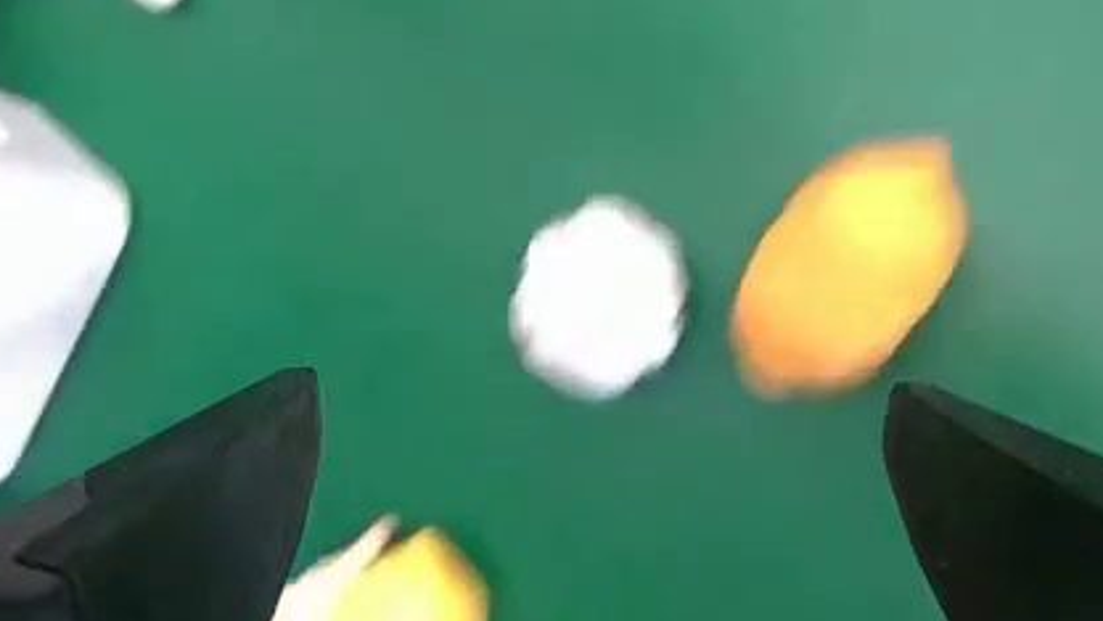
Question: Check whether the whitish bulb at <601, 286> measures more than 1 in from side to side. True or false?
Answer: true

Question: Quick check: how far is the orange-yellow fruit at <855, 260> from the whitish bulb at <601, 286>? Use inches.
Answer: 3.0

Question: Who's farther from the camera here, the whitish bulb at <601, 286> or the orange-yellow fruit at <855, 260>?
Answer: whitish bulb

